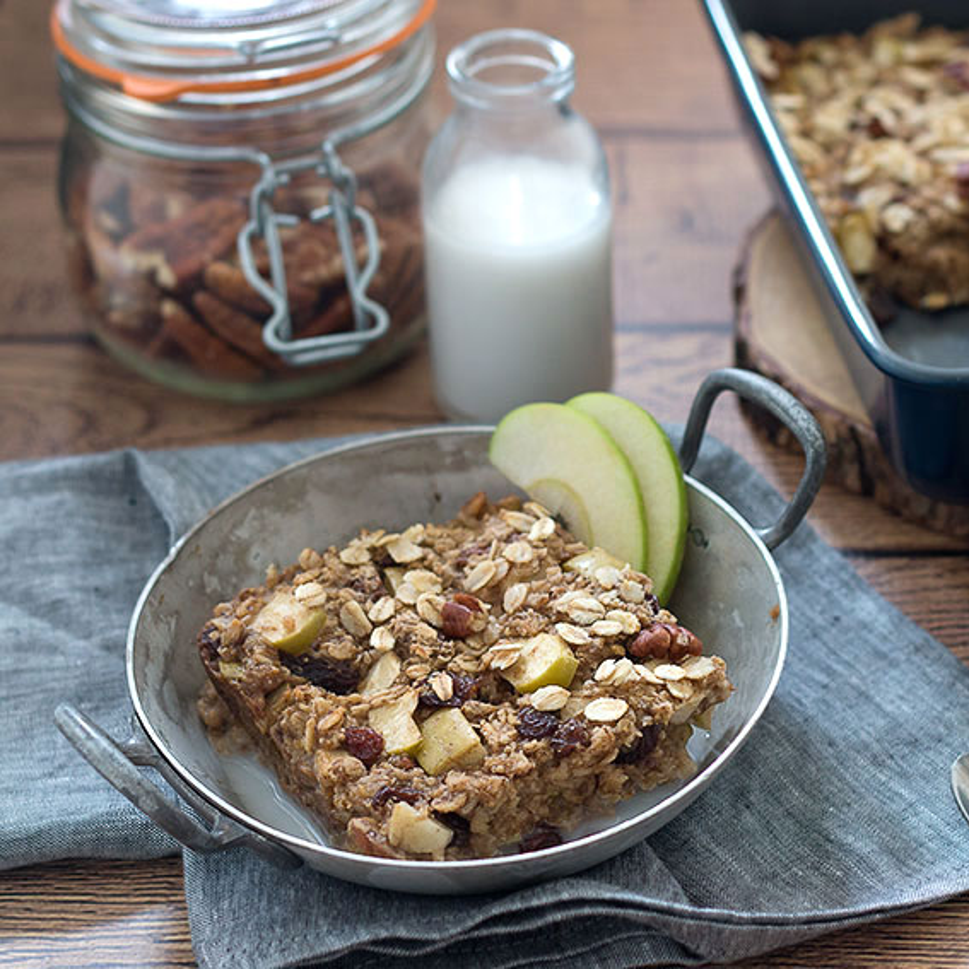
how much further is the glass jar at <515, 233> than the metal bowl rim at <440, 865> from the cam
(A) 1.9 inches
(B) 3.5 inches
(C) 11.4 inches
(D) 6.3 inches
D
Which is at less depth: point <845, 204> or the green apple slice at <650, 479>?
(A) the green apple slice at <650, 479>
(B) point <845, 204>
A
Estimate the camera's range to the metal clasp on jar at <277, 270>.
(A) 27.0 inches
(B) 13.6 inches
A
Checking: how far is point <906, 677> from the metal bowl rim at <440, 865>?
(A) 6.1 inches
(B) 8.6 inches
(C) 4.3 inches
A
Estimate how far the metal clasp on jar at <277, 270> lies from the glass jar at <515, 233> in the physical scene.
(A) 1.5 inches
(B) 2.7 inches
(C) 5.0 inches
B
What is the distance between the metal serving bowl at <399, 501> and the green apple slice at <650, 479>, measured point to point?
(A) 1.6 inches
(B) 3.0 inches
B
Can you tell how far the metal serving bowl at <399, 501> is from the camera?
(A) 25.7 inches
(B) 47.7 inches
A
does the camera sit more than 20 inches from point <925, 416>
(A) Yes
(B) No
A
